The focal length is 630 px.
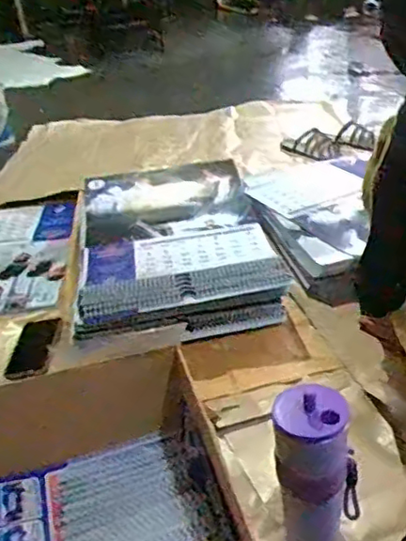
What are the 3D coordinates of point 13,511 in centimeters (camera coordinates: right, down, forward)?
(-24.7, 31.5, 83.4)

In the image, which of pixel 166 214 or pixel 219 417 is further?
pixel 166 214

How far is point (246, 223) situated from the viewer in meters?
1.370

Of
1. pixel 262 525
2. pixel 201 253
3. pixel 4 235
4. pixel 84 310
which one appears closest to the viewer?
pixel 262 525

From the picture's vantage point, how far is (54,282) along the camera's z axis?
1.478 meters

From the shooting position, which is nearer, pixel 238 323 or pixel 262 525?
pixel 262 525

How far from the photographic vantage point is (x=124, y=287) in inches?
46.61

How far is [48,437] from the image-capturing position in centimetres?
100.9

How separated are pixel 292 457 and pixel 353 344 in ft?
1.788

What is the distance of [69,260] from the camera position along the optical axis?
1.498 m

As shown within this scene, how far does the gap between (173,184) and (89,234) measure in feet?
0.801

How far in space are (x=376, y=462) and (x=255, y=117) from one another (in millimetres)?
1599

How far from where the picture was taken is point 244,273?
45.89 inches

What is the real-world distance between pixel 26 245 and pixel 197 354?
74.6cm

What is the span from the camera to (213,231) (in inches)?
55.05

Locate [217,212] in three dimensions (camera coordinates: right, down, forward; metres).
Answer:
(0.035, -0.137, 1.512)

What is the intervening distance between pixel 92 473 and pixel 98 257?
23.45 inches

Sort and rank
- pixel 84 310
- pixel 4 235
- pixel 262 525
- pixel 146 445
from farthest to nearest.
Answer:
pixel 4 235 → pixel 84 310 → pixel 146 445 → pixel 262 525

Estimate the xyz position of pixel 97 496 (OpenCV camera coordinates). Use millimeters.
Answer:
(-142, 304, 851)

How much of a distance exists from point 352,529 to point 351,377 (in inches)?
11.69

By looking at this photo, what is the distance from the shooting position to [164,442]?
35.90 inches

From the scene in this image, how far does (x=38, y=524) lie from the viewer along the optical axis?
2.692 feet

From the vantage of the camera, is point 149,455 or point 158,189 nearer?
point 149,455
